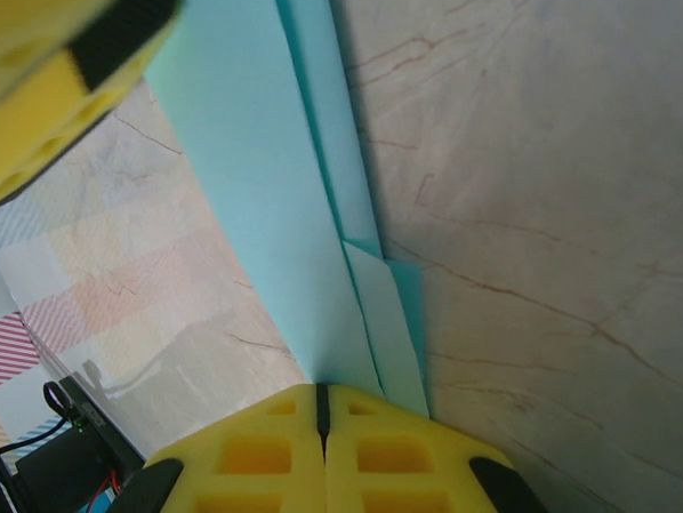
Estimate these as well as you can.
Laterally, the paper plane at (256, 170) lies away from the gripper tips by 12 mm left.
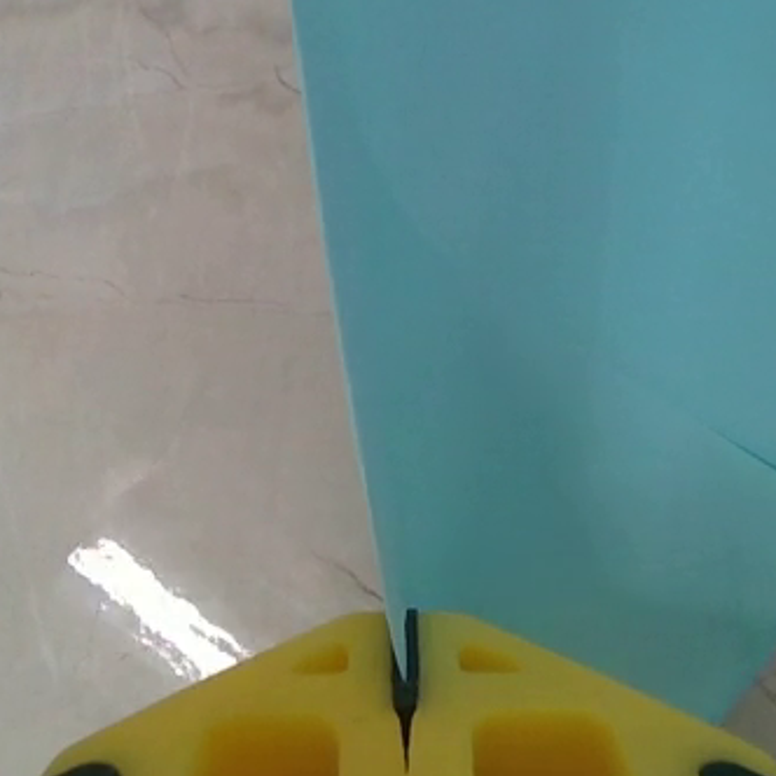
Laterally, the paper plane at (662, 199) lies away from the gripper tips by 28 mm right.
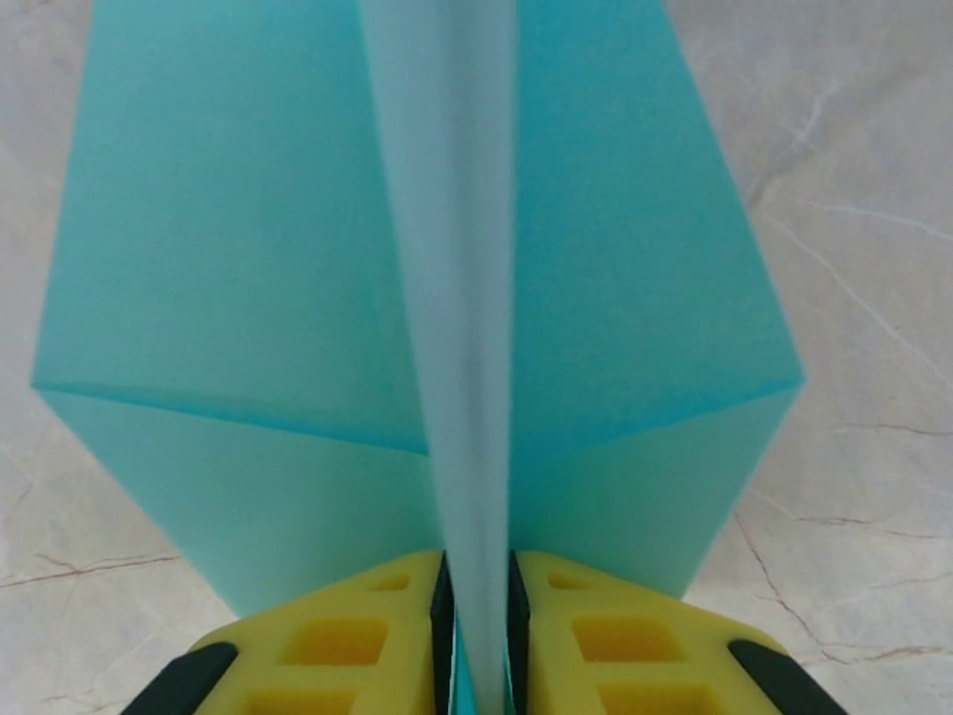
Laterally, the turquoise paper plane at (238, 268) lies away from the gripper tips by 36 mm left.
